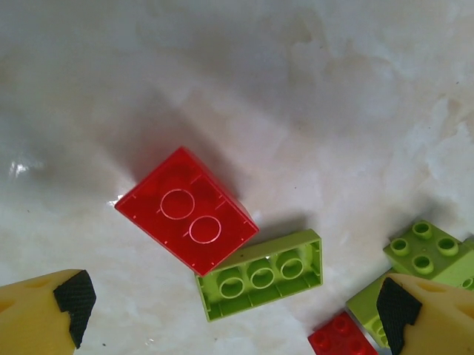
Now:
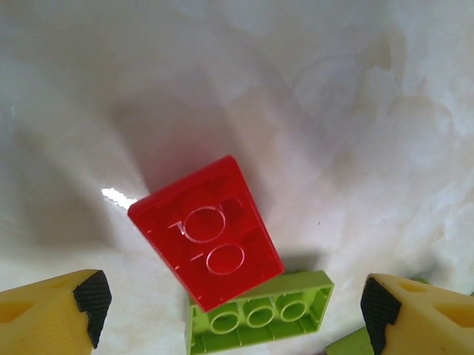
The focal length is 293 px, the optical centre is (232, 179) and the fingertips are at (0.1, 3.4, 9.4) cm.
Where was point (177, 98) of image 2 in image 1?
[138, 113]
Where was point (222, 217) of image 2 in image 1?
[190, 195]
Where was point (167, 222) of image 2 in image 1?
[148, 207]
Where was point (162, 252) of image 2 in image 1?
[150, 231]
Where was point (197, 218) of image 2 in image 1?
[172, 200]
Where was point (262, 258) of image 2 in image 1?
[237, 224]
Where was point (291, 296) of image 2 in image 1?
[285, 256]
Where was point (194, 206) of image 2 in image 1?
[165, 191]
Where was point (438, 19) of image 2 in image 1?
out of view
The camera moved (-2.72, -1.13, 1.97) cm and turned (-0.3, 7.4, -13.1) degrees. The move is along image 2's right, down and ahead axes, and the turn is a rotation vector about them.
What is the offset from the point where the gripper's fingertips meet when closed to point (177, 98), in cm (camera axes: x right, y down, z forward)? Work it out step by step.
In image 1: (138, 113)
Lens distortion: small
Without the rotation = (138, 113) rotated by (0.3, -7.4, 13.1) degrees = (113, 83)
Parallax in x = 113 − 177 = -64 px
Pixels from centre = 113 − 232 = -119 px
Depth = (focal length × move right − pixels from centre × move ahead) ÷ parallax = (293 × (-2.72) − (-119) × 1.97) ÷ (-64) = (-796.96 − (-234.43)) ÷ (-64) = -562.53 ÷ (-64) = 8.8 cm
Right of the camera = (x − centre x) × depth ÷ focal length = (177 − 232) × 8.8 ÷ 293 = -1.7 cm
Down from the camera = (y − centre y) × depth ÷ focal length = (98 − 179) × 8.8 ÷ 293 = -2.4 cm
From the fingertips = (right, down, depth) − fingertips = (-1.7, -2.4, 8.8) − (0.1, 3.4, 9.4) = (-1.8, -5.8, -0.6) cm
If I closed now, would that point be between the fingertips? no
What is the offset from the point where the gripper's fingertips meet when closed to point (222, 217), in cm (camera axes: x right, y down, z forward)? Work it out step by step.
In image 1: (190, 195)
Lens distortion: small
Without the rotation = (190, 195) rotated by (0.3, -7.4, 13.1) degrees = (148, 179)
Parallax in x = 148 − 222 = -74 px
Pixels from centre = 148 − 232 = -84 px
Depth = (focal length × move right − pixels from centre × move ahead) ÷ parallax = (293 × (-2.72) − (-84) × 1.97) ÷ (-74) = (-796.96 − (-165.48)) ÷ (-74) = -631.48 ÷ (-74) = 8.5 cm
Right of the camera = (x − centre x) × depth ÷ focal length = (222 − 232) × 8.5 ÷ 293 = -0.3 cm
Down from the camera = (y − centre y) × depth ÷ focal length = (217 − 179) × 8.5 ÷ 293 = 1.1 cm
From the fingertips = (right, down, depth) − fingertips = (-0.3, 1.1, 8.5) − (0.1, 3.4, 9.4) = (-0.4, -2.3, -0.9) cm
If I closed now, would that point be between the fingertips? no
